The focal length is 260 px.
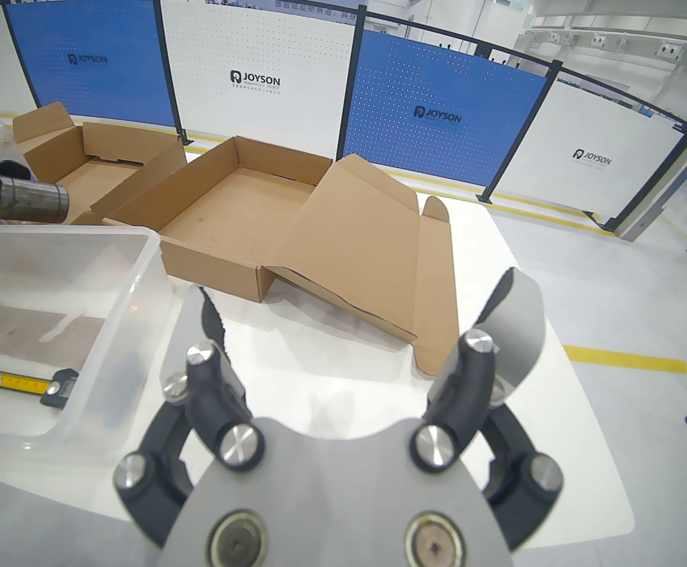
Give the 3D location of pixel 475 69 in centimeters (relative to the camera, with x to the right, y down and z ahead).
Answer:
(97.0, -148.3, 179.1)

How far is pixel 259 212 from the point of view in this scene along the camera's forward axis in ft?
1.498

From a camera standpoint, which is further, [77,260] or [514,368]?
[77,260]

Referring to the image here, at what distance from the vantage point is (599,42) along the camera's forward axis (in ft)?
7.401

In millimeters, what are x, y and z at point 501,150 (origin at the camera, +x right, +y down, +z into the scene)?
(1368, -1059, 2167)

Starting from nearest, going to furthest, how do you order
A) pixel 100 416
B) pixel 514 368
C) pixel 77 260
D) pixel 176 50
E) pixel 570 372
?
pixel 514 368, pixel 100 416, pixel 77 260, pixel 570 372, pixel 176 50

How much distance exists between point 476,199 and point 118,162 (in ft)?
8.540

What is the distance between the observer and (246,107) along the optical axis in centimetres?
212.1

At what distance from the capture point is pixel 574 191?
2323 mm

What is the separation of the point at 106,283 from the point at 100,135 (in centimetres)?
38.3

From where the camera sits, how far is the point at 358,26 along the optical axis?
1.704 metres

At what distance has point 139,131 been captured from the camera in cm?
46.0

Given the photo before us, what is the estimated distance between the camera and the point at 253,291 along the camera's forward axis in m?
0.315

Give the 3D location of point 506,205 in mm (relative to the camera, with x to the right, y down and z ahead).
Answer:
(1551, -636, 2395)

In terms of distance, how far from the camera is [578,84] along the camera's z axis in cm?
181.5

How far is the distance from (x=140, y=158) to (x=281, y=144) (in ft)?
6.811

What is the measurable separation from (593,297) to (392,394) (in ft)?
7.086

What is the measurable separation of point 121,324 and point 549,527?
1.375 feet

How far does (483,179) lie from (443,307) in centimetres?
249.7

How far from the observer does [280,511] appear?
0.159 ft

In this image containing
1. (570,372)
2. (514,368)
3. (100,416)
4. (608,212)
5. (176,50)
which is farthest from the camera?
(608,212)

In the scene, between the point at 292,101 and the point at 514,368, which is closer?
the point at 514,368

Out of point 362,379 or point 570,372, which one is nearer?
point 362,379
